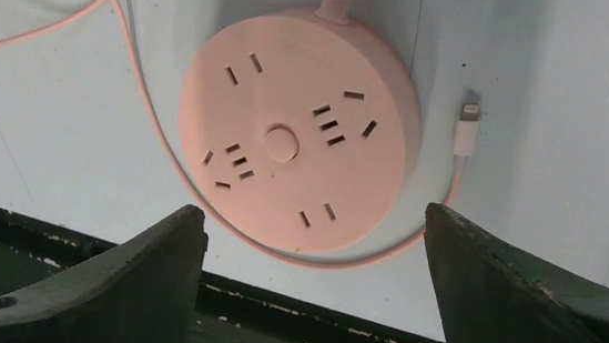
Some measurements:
**In this image, would the small white connector near column 466, row 127 be right or left of the round pink socket hub near column 300, row 115?
A. left
B. right**
B. right

**In the direction the gripper is pointing, would moving 0.03m take the fingertips beyond the round pink socket hub near column 300, row 115?
A. Yes
B. No**
B. No

